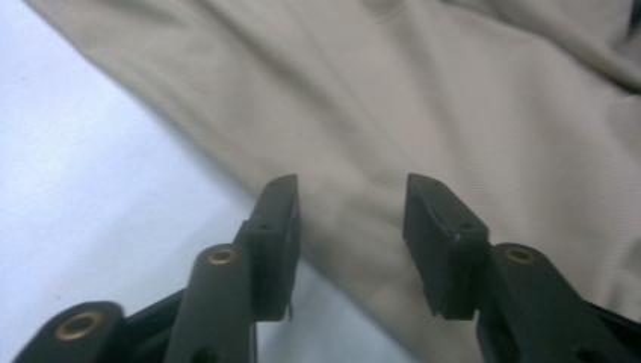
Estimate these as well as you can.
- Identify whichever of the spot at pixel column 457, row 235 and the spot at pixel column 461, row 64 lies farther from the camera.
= spot at pixel column 461, row 64
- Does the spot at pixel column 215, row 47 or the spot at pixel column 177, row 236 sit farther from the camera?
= spot at pixel column 215, row 47
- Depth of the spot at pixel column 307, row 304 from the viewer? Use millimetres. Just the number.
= 113
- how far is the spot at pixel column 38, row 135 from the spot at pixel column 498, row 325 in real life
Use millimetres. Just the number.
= 174
